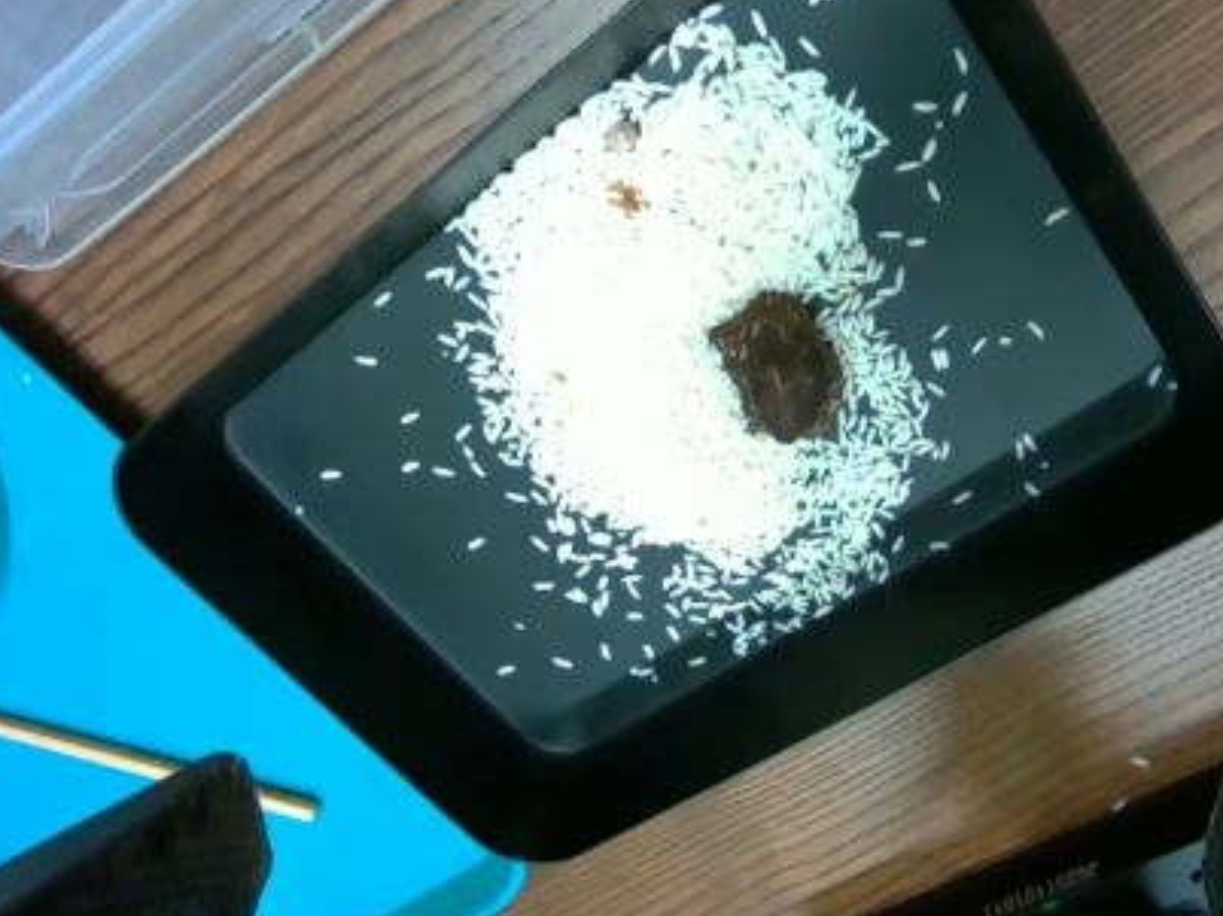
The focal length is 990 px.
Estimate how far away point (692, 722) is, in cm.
33.4
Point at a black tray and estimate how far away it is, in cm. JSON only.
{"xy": [552, 756], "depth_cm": 35.6}
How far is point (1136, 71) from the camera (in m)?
0.248
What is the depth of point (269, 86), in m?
0.261
